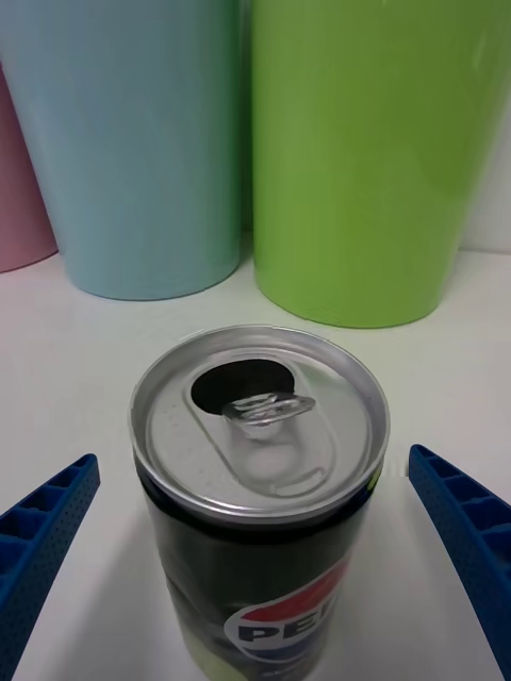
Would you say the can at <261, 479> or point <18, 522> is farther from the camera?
point <18, 522>
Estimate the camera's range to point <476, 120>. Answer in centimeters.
21.5 cm
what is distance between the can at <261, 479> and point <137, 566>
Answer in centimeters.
11.4 cm
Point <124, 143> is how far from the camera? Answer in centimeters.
24.3 cm
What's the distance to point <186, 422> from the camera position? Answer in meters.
0.084 m
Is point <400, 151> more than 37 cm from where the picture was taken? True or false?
false
